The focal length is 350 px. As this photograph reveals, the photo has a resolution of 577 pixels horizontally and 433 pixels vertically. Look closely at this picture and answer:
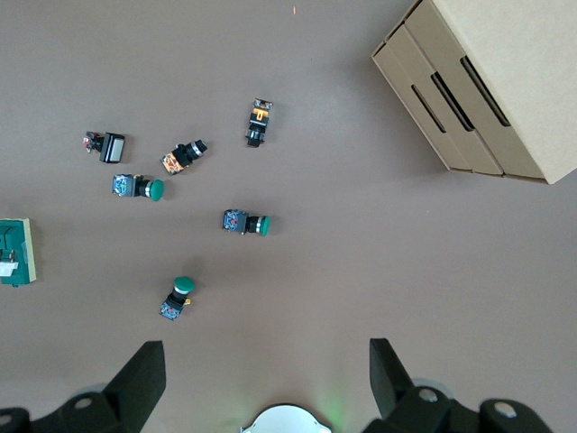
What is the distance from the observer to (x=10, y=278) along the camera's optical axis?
622mm

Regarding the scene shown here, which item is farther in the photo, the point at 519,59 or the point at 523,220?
the point at 523,220

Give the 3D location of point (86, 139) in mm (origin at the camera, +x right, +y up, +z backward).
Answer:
(-349, 134, -590)

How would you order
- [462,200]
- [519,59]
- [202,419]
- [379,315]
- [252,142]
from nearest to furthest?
[519,59]
[252,142]
[462,200]
[379,315]
[202,419]

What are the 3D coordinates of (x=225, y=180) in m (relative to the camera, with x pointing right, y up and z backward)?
(-0.116, 0.066, -0.623)

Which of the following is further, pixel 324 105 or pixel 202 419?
pixel 202 419

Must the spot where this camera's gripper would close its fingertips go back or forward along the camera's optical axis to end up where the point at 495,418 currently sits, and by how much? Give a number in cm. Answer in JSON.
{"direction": "back", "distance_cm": 7.2}

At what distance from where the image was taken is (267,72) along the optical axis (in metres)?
0.587

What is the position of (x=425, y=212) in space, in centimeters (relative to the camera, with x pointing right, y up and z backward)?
(24.4, 1.0, -63.3)

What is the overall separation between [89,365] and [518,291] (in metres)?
0.858

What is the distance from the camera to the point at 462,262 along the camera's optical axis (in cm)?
65.2

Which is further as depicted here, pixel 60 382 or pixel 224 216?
pixel 60 382

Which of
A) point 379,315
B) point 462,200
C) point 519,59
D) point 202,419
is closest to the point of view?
point 519,59

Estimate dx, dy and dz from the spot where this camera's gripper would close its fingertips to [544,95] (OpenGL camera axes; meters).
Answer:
(0.272, 0.186, -0.190)

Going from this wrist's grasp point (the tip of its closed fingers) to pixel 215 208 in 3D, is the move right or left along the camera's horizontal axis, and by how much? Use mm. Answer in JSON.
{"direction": "left", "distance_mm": 125}

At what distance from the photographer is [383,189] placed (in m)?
0.626

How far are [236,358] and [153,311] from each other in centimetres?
18.7

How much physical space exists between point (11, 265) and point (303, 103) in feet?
1.922

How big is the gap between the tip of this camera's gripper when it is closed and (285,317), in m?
0.528

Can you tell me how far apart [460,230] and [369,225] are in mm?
169

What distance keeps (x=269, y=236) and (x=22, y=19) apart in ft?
1.789

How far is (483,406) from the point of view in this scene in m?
0.099

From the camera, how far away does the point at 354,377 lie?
2.296ft

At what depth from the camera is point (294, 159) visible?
61.5 centimetres

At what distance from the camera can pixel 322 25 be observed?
0.572 metres

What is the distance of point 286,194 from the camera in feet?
2.059

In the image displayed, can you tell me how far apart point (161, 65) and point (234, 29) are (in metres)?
0.137
